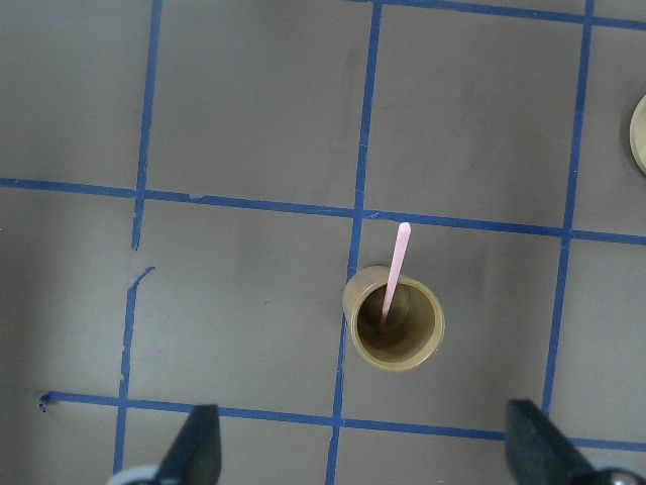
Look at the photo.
the cup at pixel (400, 346) along-axis offset from the fingertips:
29.4 centimetres
the cup at pixel (400, 346) L/R of the jaws:
right
